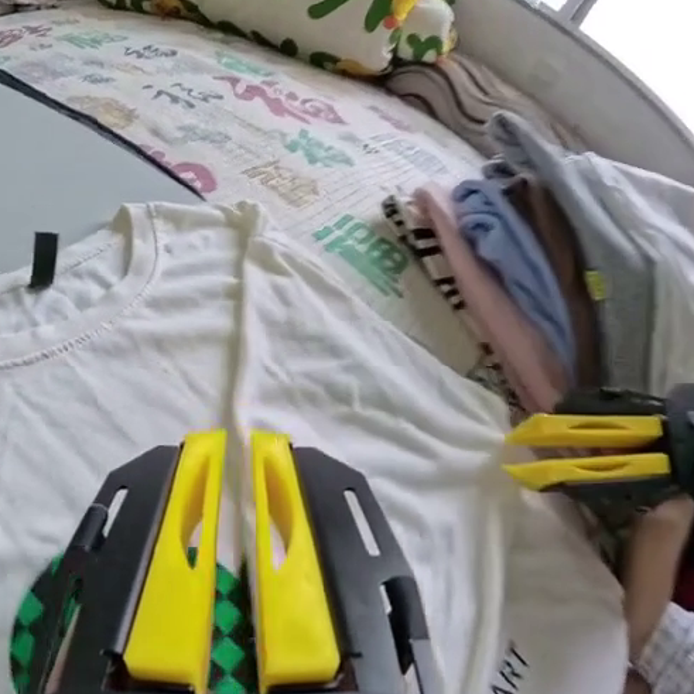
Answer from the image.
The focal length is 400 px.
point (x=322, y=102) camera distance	656 mm
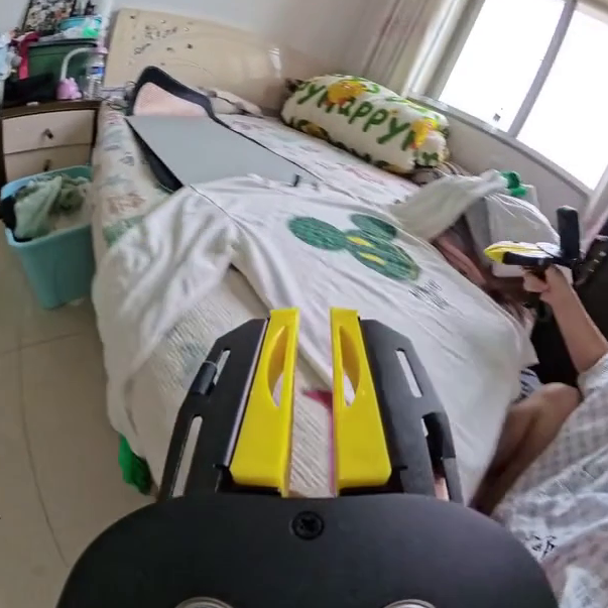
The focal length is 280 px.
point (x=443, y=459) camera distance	62 mm
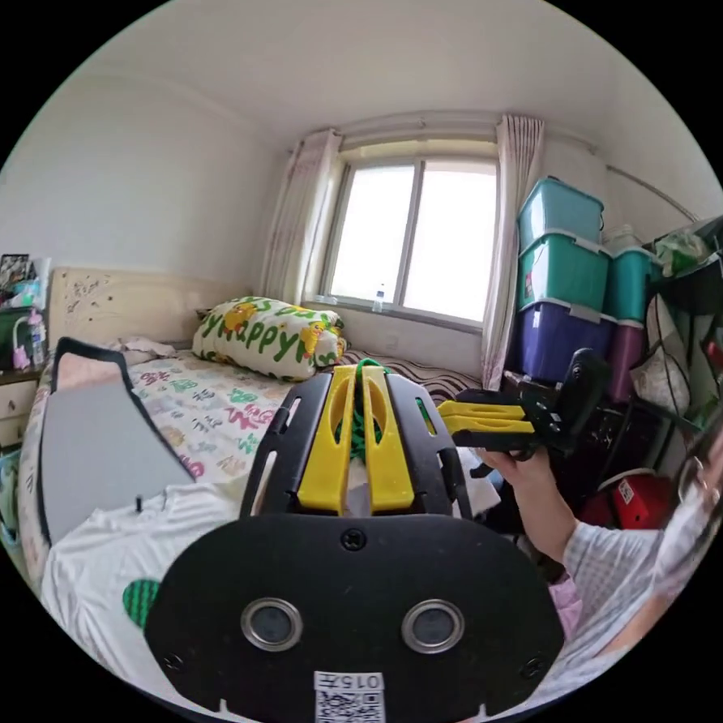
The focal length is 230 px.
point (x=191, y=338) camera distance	1457 mm
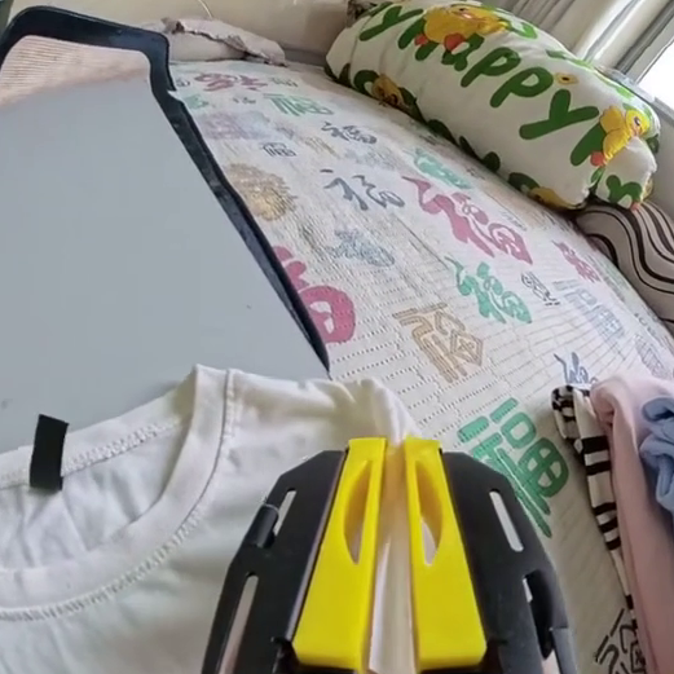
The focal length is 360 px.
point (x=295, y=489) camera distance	93 mm
